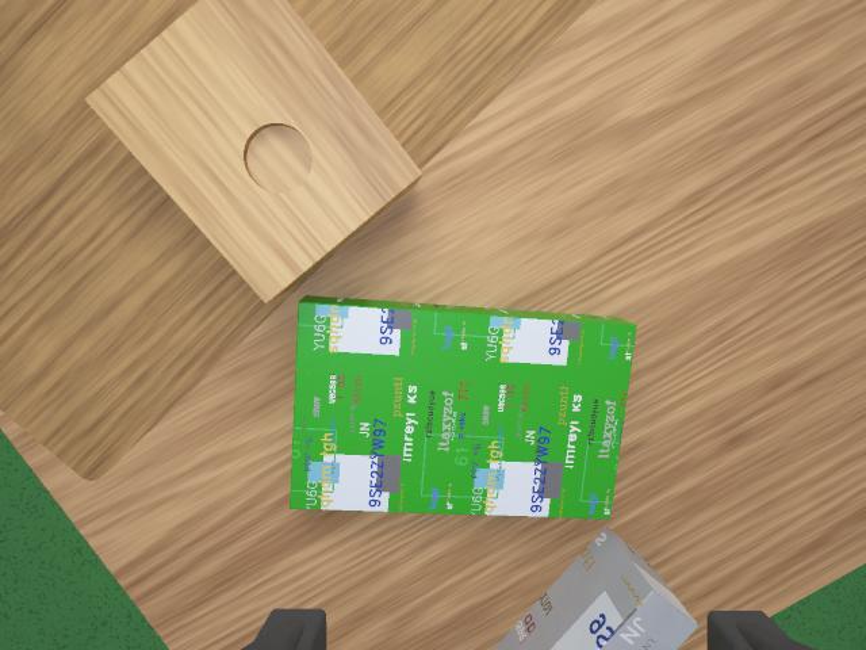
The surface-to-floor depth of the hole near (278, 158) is 7mm.
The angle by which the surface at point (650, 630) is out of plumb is 90°.
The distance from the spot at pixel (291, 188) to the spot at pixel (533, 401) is 194mm.
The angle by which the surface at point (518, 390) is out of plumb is 90°.
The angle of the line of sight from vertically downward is 11°.
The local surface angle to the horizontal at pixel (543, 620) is 90°.
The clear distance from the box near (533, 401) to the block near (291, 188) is 10mm.
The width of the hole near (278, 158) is 35mm.
